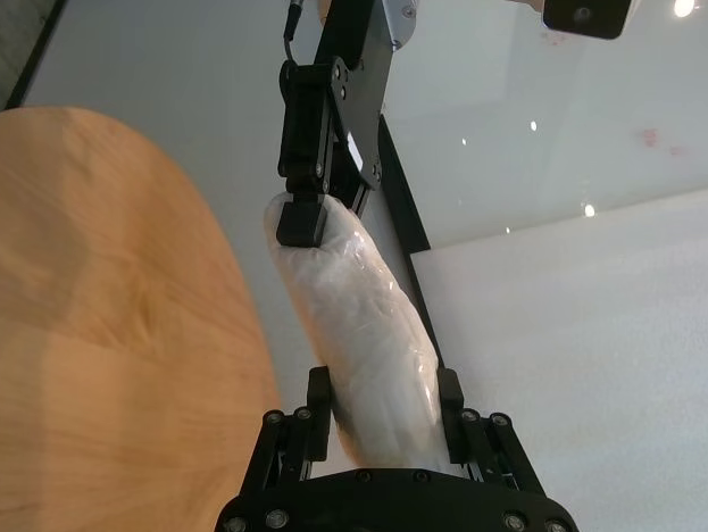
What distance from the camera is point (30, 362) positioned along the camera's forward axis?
0.200 m

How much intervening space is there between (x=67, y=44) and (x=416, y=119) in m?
1.262

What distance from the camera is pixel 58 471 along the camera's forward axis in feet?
0.662

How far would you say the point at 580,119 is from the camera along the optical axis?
979 mm

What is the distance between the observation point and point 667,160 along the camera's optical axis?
2.894ft

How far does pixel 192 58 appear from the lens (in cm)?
132.6

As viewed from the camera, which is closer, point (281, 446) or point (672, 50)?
point (281, 446)

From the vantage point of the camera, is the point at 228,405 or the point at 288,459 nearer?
the point at 288,459

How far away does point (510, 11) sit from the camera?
1243 mm

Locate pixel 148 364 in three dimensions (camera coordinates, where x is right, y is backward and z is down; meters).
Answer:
(-0.140, -0.303, 0.067)

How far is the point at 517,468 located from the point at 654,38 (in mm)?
1354

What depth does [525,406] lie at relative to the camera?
633mm

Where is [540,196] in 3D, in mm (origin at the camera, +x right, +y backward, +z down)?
(365, -874, -137)

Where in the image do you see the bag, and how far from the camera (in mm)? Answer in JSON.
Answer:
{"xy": [360, 319], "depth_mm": 165}

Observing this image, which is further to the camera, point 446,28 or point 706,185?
point 446,28

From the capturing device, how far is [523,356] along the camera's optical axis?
0.675 metres

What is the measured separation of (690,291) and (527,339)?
0.273 metres

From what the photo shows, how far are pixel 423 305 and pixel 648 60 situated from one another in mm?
866
